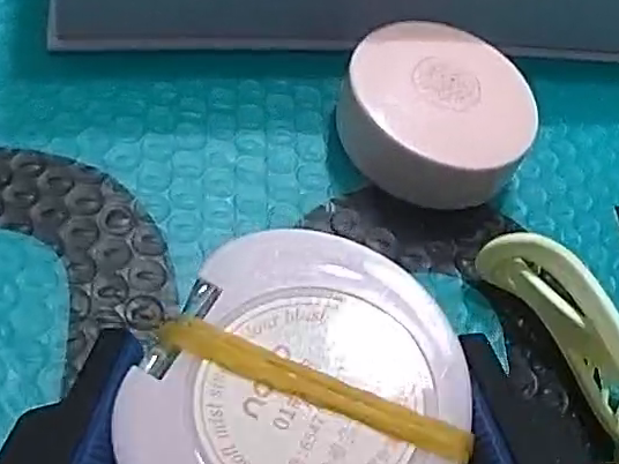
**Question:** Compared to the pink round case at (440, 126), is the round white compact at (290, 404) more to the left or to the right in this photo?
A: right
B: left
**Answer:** B

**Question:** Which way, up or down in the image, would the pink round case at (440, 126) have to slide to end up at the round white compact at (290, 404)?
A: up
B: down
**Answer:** B

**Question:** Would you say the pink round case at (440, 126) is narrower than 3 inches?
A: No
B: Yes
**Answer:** B

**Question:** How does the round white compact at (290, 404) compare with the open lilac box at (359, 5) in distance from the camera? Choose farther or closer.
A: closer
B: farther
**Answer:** A

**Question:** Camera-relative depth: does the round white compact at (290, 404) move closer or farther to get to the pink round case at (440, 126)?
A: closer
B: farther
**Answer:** B

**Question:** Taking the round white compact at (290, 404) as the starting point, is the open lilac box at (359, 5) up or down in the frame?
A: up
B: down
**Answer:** A

